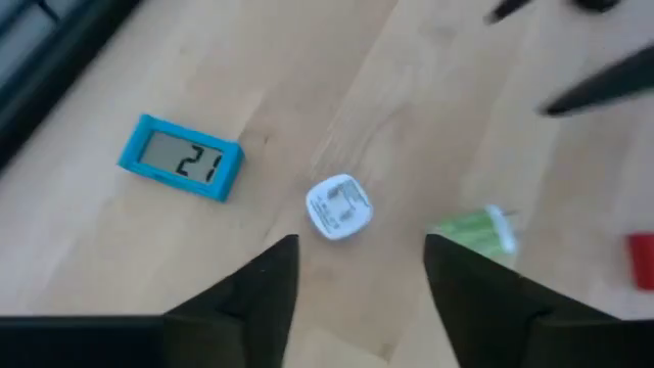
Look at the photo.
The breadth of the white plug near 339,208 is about 1.2 inches.
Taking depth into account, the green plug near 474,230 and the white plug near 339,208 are 2.8 inches apart.
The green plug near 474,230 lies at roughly 6.8 inches from the camera.
